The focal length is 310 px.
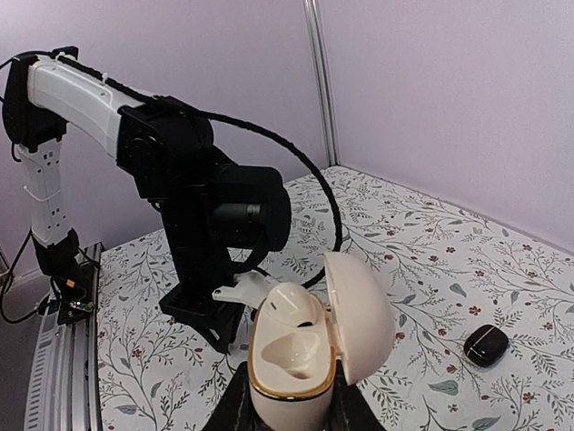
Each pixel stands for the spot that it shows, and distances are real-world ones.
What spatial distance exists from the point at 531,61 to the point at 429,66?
0.229 m

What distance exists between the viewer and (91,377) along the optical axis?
12.98 inches

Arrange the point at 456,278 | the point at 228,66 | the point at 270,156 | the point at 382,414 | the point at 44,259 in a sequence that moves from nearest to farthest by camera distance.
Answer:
the point at 382,414
the point at 456,278
the point at 44,259
the point at 228,66
the point at 270,156

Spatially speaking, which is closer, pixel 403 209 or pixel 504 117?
pixel 504 117

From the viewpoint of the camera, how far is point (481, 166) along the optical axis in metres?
0.525

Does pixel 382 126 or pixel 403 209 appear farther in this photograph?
pixel 382 126

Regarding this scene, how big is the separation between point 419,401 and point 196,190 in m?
0.295

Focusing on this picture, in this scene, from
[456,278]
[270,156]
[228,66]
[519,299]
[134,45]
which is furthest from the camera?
[270,156]

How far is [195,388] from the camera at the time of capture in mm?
314

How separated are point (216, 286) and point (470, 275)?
36.0 centimetres

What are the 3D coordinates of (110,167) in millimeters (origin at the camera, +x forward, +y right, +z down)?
(678, -439, -118)

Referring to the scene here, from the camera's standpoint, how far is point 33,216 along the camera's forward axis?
392 mm

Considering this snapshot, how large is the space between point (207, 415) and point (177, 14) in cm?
81.3

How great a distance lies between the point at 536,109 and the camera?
0.382 meters

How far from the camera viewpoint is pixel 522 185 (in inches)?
17.87

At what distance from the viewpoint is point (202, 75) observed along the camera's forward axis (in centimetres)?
71.1

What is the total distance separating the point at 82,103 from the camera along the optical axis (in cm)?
24.4

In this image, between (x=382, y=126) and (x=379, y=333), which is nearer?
(x=379, y=333)

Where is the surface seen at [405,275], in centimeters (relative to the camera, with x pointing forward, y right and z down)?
(43.6, 17.8, 8.9)

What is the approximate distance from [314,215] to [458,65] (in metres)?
0.432

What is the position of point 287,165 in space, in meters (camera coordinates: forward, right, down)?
(0.919, 0.001, -0.148)

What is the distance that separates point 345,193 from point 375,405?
1.755 feet

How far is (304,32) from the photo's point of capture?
801 millimetres
